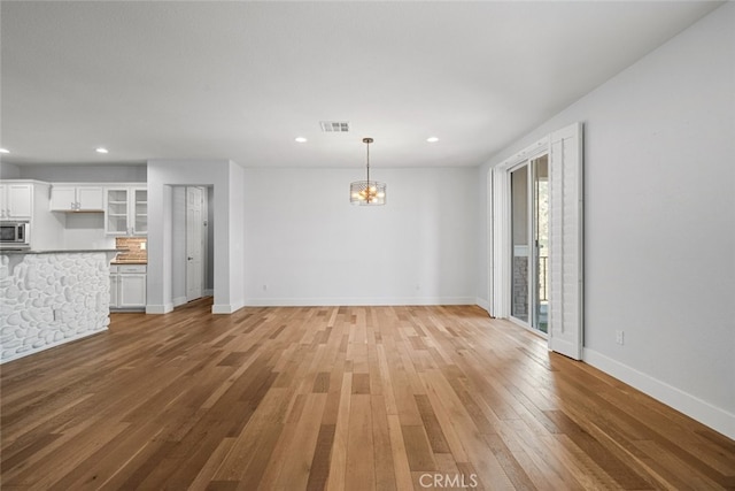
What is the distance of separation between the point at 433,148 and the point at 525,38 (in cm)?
309

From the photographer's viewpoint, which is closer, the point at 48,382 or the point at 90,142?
the point at 48,382

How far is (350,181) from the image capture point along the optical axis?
280 inches

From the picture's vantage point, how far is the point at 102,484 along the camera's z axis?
1.75 m

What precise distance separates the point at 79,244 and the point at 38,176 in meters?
1.61

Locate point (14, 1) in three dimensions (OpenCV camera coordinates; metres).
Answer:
(-2.31, -1.59, 2.25)

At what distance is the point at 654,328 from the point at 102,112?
19.9 ft

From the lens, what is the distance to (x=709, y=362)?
92.7 inches

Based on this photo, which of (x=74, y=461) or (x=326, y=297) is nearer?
(x=74, y=461)

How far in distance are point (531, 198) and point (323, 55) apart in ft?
12.0

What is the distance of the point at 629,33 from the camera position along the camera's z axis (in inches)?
101

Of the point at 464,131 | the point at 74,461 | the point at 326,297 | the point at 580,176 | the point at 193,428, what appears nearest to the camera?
the point at 74,461

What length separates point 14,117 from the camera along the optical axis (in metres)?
4.27

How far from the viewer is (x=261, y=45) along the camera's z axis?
269 cm

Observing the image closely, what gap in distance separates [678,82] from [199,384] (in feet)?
15.0

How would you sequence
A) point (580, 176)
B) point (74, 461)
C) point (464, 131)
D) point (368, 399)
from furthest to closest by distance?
point (464, 131), point (580, 176), point (368, 399), point (74, 461)

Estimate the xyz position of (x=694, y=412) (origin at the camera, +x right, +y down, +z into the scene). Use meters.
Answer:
(2.31, 1.18, 2.43)

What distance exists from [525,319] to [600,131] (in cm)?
303

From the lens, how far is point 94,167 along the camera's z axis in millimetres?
6910

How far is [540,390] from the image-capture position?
115 inches

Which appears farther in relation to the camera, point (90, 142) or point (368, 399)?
point (90, 142)

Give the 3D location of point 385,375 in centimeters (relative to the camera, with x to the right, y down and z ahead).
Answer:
(17, 123, 327)

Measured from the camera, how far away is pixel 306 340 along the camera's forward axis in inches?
177
